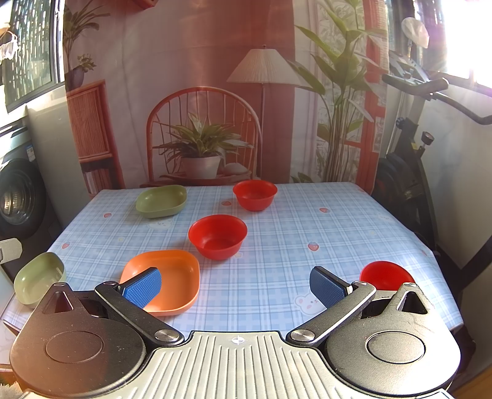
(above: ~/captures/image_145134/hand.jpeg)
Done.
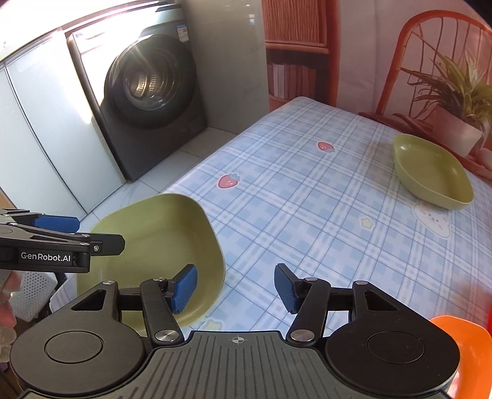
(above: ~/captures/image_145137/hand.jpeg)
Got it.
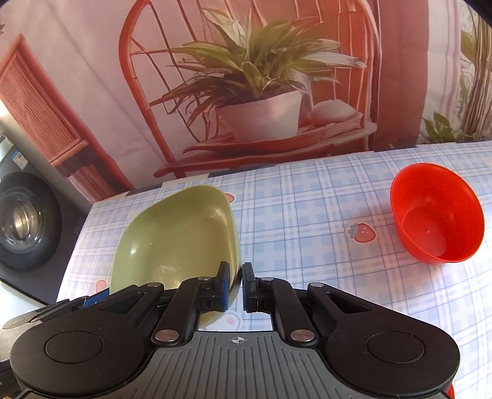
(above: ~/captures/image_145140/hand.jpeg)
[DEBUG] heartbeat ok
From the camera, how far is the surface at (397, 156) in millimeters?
261 mm
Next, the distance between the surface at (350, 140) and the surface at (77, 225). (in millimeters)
1388 mm
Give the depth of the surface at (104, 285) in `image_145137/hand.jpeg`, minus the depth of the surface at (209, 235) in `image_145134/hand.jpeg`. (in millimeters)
-412 mm
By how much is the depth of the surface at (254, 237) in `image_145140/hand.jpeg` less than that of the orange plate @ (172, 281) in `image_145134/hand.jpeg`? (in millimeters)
136 mm
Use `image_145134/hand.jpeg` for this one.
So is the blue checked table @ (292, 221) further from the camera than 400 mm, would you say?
Yes
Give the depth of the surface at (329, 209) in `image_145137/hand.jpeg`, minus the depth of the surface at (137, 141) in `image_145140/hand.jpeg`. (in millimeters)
-158 mm
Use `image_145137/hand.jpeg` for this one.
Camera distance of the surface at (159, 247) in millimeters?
226 mm
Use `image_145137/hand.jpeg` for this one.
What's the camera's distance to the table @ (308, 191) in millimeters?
263 mm
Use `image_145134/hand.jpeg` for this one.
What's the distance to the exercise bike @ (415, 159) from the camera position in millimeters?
671 mm
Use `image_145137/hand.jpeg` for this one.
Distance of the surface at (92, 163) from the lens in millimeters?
931 mm
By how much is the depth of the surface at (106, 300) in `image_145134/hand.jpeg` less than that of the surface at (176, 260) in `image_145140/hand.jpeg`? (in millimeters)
128 mm
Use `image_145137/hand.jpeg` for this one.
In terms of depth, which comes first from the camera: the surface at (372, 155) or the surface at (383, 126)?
The surface at (372, 155)
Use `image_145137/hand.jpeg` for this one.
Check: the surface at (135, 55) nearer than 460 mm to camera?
No
